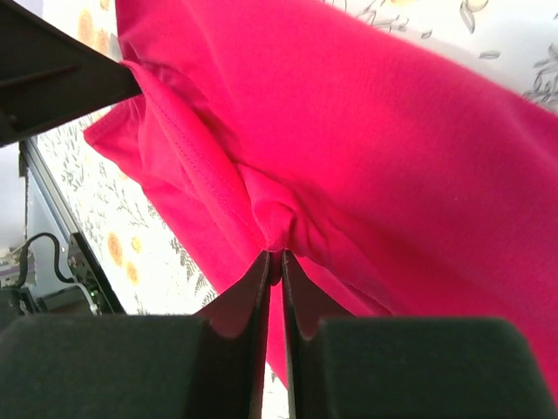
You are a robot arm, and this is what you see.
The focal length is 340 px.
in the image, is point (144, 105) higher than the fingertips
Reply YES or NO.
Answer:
YES
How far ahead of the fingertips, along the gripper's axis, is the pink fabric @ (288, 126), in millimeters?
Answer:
56
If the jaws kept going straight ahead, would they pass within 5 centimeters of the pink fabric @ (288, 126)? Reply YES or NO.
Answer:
YES
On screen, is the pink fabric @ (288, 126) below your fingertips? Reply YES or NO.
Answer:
NO
